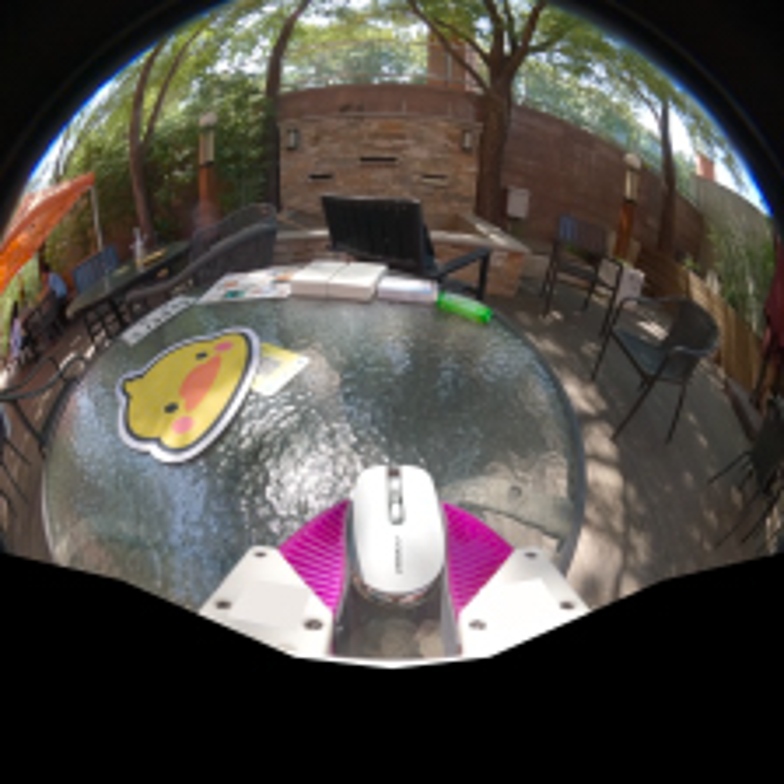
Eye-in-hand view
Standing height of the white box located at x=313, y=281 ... 3.1 cm
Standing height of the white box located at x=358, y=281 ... 2.9 cm
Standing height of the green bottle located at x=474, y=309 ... 2.1 cm
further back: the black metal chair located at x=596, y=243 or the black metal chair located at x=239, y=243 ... the black metal chair located at x=596, y=243
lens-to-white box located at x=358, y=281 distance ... 50.4 cm
